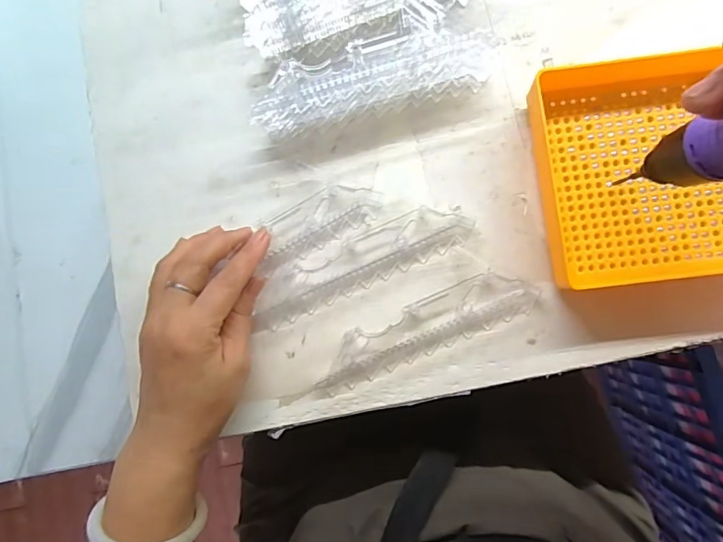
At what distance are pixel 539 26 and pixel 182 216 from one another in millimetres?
305

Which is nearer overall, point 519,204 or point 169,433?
point 169,433

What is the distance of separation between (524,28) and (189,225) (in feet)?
0.96

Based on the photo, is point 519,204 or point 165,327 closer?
point 165,327

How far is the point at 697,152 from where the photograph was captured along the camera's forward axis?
0.22m

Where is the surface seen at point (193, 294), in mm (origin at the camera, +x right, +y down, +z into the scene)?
(-109, 15, 310)

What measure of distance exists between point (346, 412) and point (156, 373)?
0.13 m

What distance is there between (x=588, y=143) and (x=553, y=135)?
0.98 inches

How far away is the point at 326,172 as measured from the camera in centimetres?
35.1

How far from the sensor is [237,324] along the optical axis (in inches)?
12.64

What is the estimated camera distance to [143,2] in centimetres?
37.5

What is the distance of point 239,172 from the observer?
1.174 ft

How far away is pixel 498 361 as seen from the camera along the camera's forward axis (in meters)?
0.33

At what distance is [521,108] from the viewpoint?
345mm

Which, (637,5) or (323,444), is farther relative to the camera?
(323,444)

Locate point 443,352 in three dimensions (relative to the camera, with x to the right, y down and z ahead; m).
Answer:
(0.058, 0.058, 0.336)

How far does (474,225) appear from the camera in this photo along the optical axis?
34.1 cm

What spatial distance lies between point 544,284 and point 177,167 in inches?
11.23

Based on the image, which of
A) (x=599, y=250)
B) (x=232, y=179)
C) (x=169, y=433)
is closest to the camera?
(x=169, y=433)

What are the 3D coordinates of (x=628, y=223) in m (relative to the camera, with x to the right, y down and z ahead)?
(0.183, -0.032, 0.323)

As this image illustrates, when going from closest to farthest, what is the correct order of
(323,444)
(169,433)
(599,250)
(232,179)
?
(169,433), (599,250), (232,179), (323,444)

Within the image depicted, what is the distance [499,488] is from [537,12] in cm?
37.2

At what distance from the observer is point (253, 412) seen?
34.5 cm
